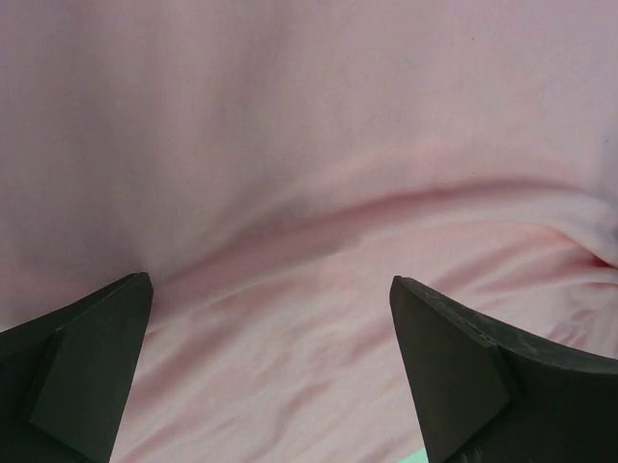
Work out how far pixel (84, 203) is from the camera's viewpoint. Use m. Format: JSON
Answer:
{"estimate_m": 0.128}
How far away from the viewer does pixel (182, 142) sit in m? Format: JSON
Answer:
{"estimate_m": 0.137}
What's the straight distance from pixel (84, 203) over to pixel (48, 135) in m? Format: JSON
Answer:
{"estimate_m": 0.023}
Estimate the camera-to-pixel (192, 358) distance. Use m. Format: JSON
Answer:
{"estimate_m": 0.169}
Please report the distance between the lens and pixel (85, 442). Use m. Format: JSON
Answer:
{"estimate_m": 0.095}
